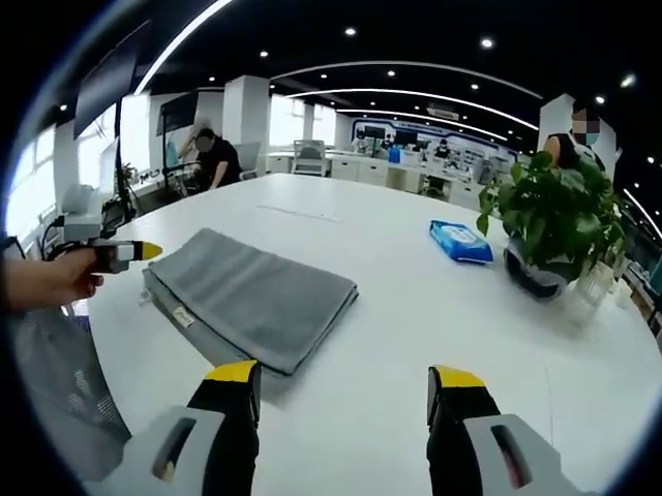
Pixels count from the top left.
Please tell me the depth of the spot at pixel column 459, row 141 as seen from the camera.
A. 3280 centimeters B. 485 centimeters C. 917 centimeters D. 1734 centimeters
Answer: B. 485 centimeters
Camera distance of the spot at pixel column 276, row 184?
A. 96 centimeters B. 419 centimeters C. 201 centimeters
Answer: A. 96 centimeters
I'm checking: the spot at pixel column 399, row 112 further than 1100 centimeters from the camera?
A. No B. Yes
Answer: A. No
Can you estimate how far the spot at pixel column 230, row 316 is from the spot at pixel column 265, row 164?
A. 754 centimeters B. 73 centimeters C. 158 centimeters D. 346 centimeters
Answer: D. 346 centimeters
What's the spatial distance between the spot at pixel column 276, row 184 and the spot at pixel column 459, row 141?
A. 207 centimeters B. 359 centimeters C. 119 centimeters D. 625 centimeters
Answer: D. 625 centimeters
Report the depth value at the spot at pixel column 230, row 316.
A. 23 centimeters B. 13 centimeters C. 4 centimeters D. 7 centimeters
Answer: A. 23 centimeters
